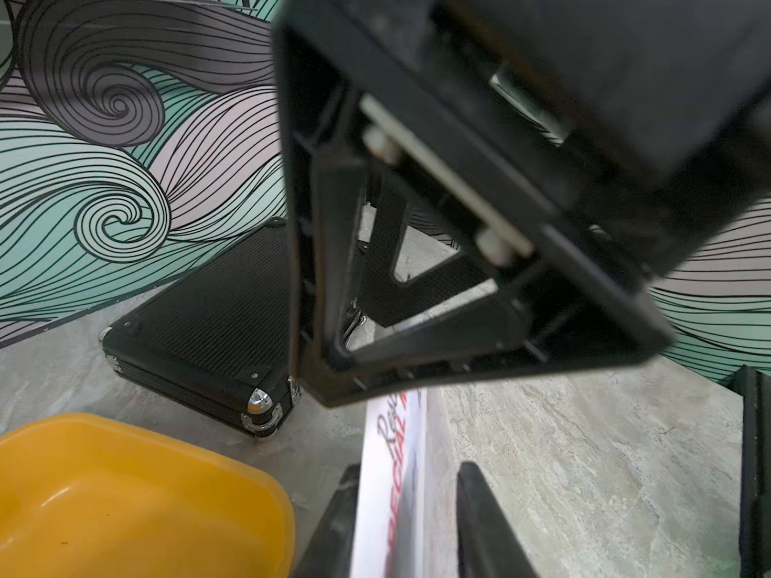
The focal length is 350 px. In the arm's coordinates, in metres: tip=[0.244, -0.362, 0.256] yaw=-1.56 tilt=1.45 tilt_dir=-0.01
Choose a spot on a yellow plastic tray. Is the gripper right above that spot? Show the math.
Yellow plastic tray: at (87, 500)
Spot straight below the gripper: (410, 477)
Error right in the picture: about -0.252 m
Error up in the picture: about 0.098 m (measured in the arm's xy plane; from this camera angle, the point appears below the landing spot)
Picture right, in the arm's axes = (cos(yaw), sin(yaw)) = (cos(-1.56), sin(-1.56)) = (0.011, -1.000)
Picture up, in the arm's axes = (-sin(yaw), cos(yaw)) = (1.000, 0.011)
Move = error right * picture right + error up * picture up = -0.252 * (0.011, -1.000) + 0.098 * (1.000, 0.011) = (0.095, 0.253) m
New position = tip + move = (0.244, -0.362) + (0.095, 0.253) = (0.339, -0.109) m
Distance to move = sqrt(0.095^2 + 0.253^2) = 0.270 m
Lined up (within 0.02 m)? 0.270 >= 0.02, so no
